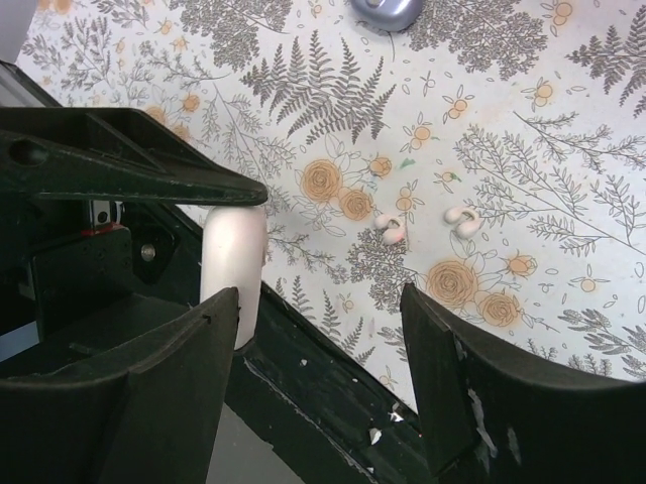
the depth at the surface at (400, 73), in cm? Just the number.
34

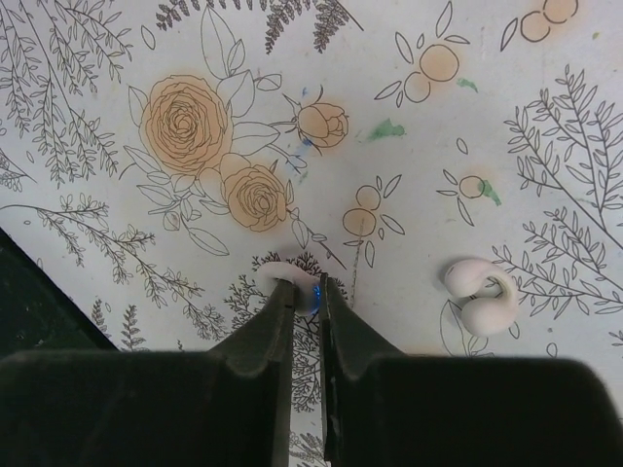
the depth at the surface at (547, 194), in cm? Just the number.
13

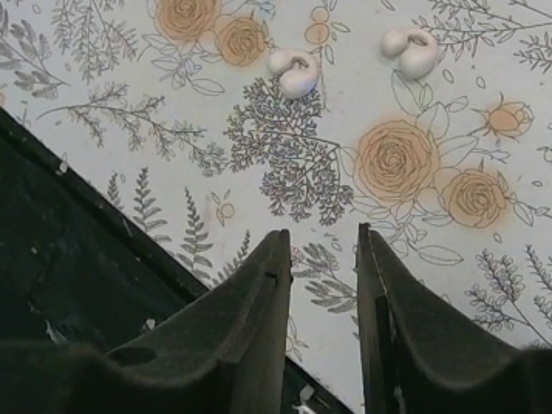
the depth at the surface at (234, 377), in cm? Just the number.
7

